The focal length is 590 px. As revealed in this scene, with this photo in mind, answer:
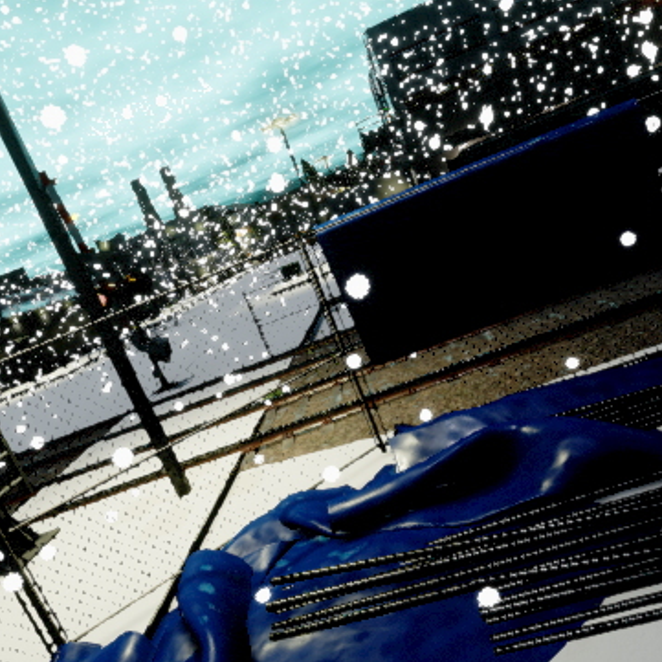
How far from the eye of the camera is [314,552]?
6.09 m

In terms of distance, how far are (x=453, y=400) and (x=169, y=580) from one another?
184 inches

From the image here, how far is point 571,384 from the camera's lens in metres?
7.18

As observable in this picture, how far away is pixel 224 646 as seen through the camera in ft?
14.6

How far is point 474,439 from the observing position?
6.05 meters

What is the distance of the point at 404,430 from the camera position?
25.0ft

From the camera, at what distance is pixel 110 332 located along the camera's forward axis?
28.0ft

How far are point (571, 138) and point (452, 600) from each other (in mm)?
5246

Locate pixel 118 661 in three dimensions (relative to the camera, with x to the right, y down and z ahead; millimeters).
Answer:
(-2010, 3121, 5350)

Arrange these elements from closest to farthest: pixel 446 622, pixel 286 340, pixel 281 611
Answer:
pixel 446 622 < pixel 281 611 < pixel 286 340

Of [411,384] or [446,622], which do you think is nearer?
[446,622]

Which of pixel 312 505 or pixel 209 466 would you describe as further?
pixel 209 466

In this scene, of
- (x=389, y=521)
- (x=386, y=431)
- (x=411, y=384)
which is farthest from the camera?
(x=411, y=384)

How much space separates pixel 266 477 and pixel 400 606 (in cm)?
441

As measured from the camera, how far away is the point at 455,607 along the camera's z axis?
4.60 m

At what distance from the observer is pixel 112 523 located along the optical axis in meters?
9.01

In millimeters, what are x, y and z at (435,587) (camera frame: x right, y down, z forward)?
(870, 2163, 4824)

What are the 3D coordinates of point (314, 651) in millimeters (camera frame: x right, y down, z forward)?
(-141, 2636, 4670)

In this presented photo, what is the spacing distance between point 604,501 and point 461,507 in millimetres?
1292

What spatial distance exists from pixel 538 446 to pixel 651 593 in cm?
187

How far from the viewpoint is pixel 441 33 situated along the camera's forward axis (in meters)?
45.4

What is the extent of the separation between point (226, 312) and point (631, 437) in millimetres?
37523
